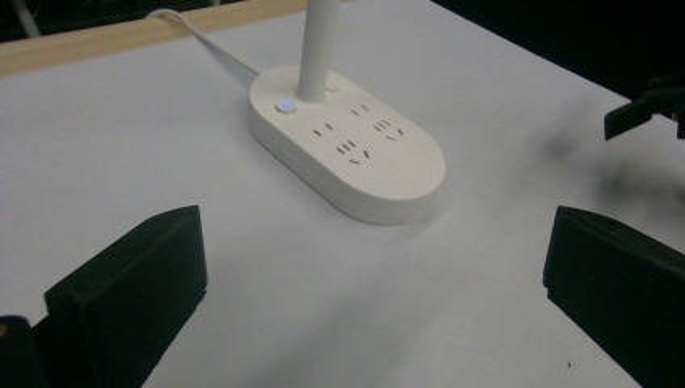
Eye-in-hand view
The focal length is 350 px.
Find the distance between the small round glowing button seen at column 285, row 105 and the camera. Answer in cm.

27.5

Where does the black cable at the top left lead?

The cable is white; it leads to the base.

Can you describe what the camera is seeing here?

A white base with power sockets and an upright pole stands on a pale tabletop, with a cable running off behind it. Dark gripper fingers show at the left and right edges. The background beyond the table is mostly dark, with a strip of light wood at the upper left.

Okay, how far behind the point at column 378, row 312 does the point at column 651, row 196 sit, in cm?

12.6

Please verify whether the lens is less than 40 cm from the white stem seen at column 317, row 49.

Yep.

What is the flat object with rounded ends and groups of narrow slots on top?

A base with power sockets

